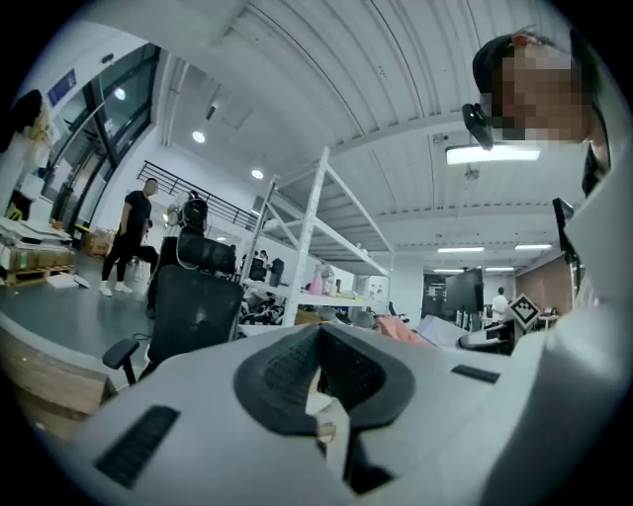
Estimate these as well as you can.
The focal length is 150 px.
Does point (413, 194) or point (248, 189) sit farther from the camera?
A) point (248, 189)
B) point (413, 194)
A)
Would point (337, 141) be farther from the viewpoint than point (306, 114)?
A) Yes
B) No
A)
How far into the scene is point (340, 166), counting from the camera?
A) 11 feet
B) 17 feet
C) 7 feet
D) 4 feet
C)
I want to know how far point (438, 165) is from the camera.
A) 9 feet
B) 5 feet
B)
